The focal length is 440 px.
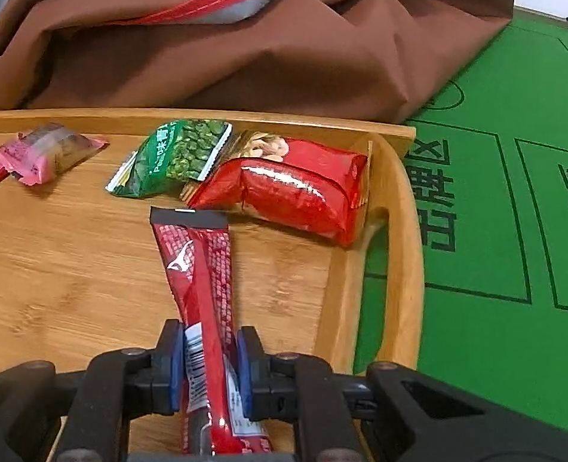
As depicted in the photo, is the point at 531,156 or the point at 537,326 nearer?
the point at 537,326

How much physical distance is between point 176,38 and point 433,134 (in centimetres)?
19.3

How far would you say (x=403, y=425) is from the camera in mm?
70

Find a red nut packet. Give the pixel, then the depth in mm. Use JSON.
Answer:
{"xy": [295, 192], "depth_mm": 205}

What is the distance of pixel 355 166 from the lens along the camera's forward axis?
0.722 feet

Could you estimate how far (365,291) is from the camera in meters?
0.205

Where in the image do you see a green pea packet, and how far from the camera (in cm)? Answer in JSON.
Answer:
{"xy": [181, 156], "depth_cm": 22.5}

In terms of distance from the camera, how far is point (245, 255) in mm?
215

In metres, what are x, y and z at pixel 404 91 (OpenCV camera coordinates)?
(0.077, -0.085, 0.262)

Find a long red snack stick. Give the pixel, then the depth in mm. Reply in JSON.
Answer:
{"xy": [205, 287], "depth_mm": 150}

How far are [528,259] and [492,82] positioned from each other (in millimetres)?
226

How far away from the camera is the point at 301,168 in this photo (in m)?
0.208

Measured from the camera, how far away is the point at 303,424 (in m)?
0.070

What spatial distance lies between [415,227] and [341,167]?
0.053 metres

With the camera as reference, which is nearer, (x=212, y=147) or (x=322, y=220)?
(x=322, y=220)

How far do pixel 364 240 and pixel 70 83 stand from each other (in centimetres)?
24.3

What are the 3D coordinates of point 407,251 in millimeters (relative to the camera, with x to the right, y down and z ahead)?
(49, 8, 170)

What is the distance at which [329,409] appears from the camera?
7.5cm

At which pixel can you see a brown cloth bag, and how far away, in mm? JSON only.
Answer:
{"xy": [247, 24], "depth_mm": 260}

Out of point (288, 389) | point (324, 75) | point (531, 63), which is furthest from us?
point (531, 63)

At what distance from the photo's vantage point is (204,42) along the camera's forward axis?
0.871 feet

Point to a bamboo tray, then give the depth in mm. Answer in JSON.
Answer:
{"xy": [8, 287], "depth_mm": 198}
